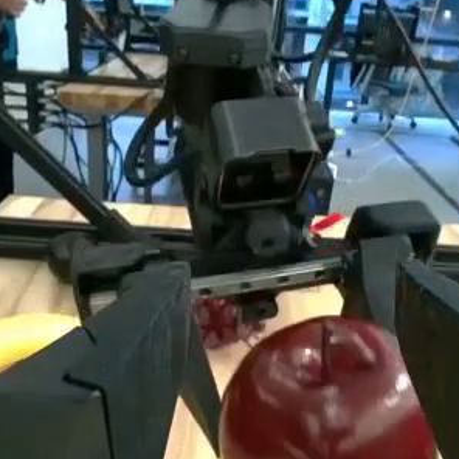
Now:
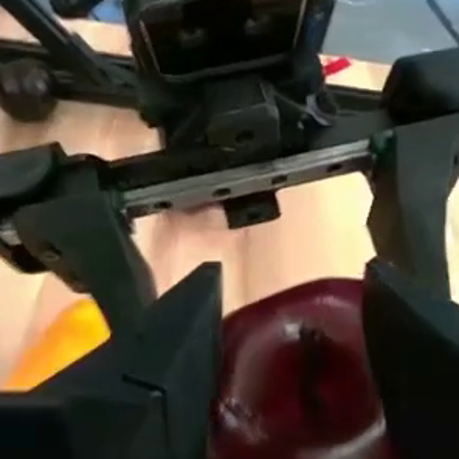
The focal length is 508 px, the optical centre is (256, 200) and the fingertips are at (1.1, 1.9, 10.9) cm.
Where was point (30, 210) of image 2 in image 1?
[128, 275]
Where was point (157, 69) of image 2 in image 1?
[218, 200]
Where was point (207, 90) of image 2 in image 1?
[247, 213]
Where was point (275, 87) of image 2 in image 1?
[286, 216]
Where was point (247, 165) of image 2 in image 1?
[263, 268]
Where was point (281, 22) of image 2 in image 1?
[294, 176]
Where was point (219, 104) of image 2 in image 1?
[255, 220]
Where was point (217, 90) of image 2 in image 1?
[253, 213]
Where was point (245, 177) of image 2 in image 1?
[261, 276]
